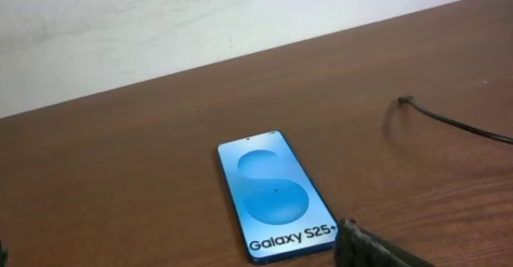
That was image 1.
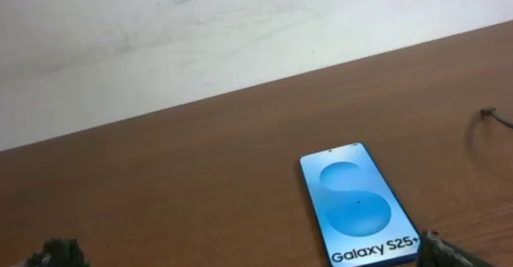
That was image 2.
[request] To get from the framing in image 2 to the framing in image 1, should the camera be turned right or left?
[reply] right
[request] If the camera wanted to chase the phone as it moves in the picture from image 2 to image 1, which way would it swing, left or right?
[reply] left
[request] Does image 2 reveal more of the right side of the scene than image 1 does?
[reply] no
